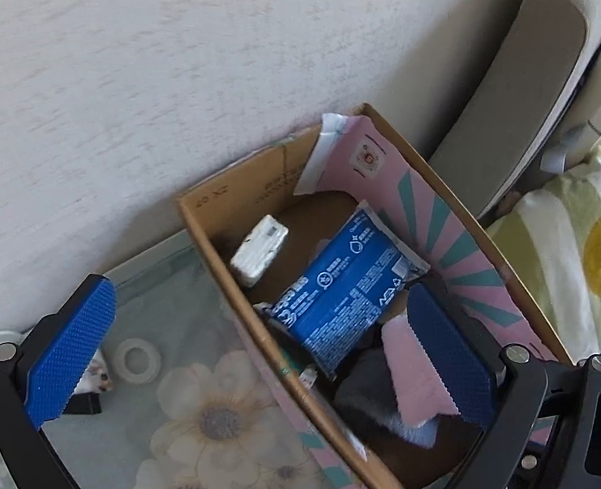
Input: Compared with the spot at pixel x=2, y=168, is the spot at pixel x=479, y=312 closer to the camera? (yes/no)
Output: No.
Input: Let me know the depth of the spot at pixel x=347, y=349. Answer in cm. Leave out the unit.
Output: 24
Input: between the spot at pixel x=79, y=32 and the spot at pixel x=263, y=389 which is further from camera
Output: spot at pixel x=263, y=389
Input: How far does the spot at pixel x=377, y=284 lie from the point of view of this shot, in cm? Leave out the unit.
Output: 26
